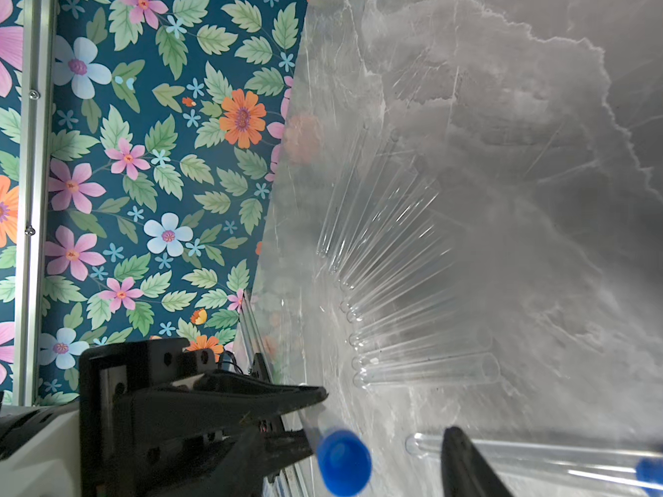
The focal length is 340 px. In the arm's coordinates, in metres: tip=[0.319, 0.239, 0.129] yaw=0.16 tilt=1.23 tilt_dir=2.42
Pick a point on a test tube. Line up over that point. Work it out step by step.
Test tube: pixel (644, 475)
Where the gripper would land: (577, 426)
Error right in the image ≈ 0.024 m
Error up in the image ≈ -0.013 m
Image right, in the arm's axes = (cos(yaw), sin(yaw)) = (cos(0.16), sin(0.16)) = (0.987, 0.159)
Image up, in the arm's axes = (-sin(yaw), cos(yaw)) = (-0.159, 0.987)
Move = error right × image right + error up × image up = 0.024 × (0.987, 0.159) + (-0.013) × (-0.159, 0.987) = (0.026, -0.009) m
Target = tip + move = (0.319, 0.239) + (0.026, -0.009) = (0.345, 0.230) m
Distance to move = √(0.026² + (-0.009)²) = 0.028 m
Lined up already (within 0.02 m)? 0.028 ≥ 0.02, so no
